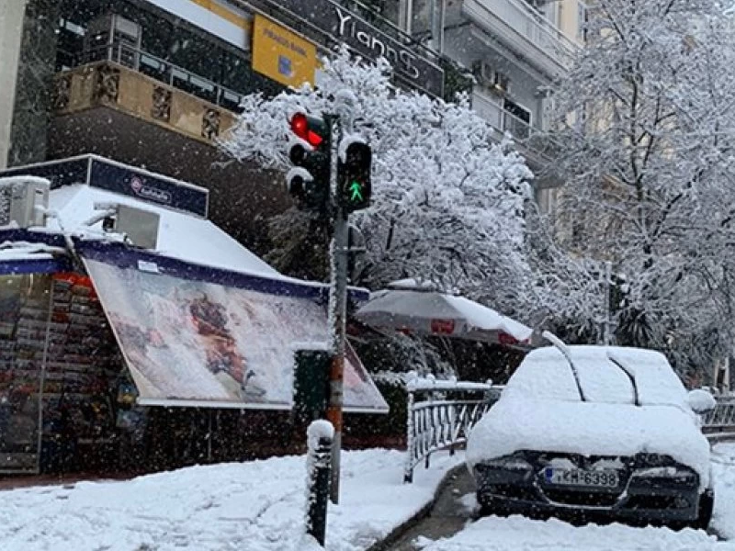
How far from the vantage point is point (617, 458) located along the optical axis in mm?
7810

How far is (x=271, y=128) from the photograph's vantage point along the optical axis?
52.6 feet

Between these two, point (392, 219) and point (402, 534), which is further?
point (392, 219)

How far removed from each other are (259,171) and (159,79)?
7.62 ft

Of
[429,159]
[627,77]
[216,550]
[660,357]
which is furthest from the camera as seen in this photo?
[627,77]

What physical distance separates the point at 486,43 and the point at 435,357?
457 inches

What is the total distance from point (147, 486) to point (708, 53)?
17154 millimetres

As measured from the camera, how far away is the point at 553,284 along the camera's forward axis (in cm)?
2211

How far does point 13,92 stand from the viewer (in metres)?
15.1

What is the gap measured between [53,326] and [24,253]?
4.66 feet

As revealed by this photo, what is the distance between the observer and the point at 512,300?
20.0m

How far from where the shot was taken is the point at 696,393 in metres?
9.79

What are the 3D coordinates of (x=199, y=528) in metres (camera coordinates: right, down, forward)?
(-1.23, 1.86, 7.25)

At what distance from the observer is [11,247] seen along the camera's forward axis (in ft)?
35.5

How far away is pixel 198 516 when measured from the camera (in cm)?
774

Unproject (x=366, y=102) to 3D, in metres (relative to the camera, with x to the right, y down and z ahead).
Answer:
(-0.02, -2.87, 16.42)

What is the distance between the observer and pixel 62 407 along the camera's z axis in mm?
11383

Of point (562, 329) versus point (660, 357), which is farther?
point (562, 329)

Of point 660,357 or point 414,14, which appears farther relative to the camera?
point 414,14

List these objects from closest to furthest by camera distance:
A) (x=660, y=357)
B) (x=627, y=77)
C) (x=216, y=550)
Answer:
(x=216, y=550), (x=660, y=357), (x=627, y=77)

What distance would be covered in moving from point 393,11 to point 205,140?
9.71 m

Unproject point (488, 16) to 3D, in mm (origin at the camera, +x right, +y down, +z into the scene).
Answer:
(3163, -6774, 25943)

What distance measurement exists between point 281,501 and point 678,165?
15.1 meters
